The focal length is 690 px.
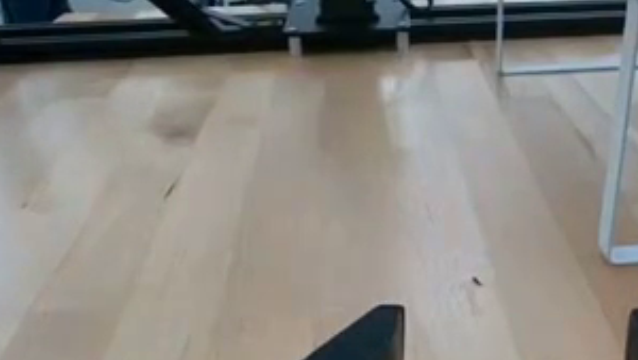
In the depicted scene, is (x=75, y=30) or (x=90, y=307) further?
(x=75, y=30)

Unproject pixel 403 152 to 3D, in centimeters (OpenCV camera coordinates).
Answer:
(6.1, -2.0, 49.0)

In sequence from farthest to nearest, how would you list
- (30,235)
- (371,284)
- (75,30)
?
1. (75,30)
2. (30,235)
3. (371,284)

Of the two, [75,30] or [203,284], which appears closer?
[203,284]

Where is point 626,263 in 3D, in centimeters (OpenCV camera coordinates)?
(16.3, 4.4, 34.3)

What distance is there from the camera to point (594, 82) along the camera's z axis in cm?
58.0

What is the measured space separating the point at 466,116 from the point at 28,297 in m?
0.324

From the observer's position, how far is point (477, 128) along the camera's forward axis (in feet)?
1.690

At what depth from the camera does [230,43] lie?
72.8cm

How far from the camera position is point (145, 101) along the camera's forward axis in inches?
24.55

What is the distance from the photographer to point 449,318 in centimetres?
32.4

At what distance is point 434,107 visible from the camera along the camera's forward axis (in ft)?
1.825

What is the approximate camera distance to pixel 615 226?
37.3 cm

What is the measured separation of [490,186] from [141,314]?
0.218 metres

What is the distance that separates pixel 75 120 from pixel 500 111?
0.340m

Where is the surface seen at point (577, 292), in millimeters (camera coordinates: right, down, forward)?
(129, 56, 327)

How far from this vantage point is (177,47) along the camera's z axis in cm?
73.4

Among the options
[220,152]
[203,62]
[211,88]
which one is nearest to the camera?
[220,152]

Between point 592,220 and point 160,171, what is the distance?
0.291m

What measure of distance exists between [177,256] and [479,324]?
0.577 ft

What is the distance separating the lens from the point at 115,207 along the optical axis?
461 mm

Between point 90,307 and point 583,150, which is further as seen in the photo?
point 583,150

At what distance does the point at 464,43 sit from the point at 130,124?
1.075 ft
